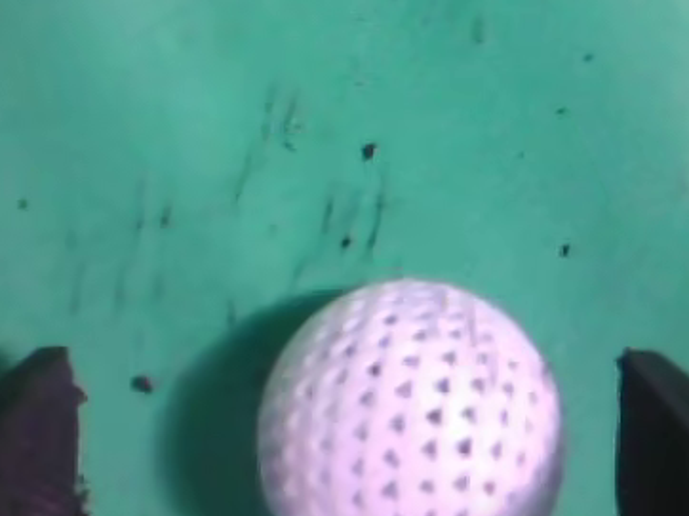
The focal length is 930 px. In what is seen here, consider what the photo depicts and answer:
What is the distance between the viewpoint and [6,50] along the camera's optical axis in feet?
0.479

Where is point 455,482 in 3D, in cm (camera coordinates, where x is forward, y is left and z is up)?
(12.0, -1.4, -2.7)

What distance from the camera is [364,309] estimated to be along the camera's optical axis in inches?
5.12

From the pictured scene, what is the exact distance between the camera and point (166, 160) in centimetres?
14.9

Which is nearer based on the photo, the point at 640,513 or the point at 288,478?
the point at 640,513

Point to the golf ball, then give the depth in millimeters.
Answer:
(410,442), 120 millimeters

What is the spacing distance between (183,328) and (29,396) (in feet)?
0.184

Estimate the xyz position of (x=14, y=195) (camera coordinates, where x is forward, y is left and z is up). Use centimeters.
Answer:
(15.2, 5.4, 1.0)

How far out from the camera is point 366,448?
0.122 m

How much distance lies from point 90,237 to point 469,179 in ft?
0.203

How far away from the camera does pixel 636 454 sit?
0.099m

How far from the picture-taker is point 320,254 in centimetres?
15.1

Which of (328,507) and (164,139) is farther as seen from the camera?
(164,139)

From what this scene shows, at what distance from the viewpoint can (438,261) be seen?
15.0 centimetres

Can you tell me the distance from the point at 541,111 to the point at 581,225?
1.9 cm

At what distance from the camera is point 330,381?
0.412ft

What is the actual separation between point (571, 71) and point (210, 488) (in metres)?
0.090

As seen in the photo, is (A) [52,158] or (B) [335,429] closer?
(B) [335,429]
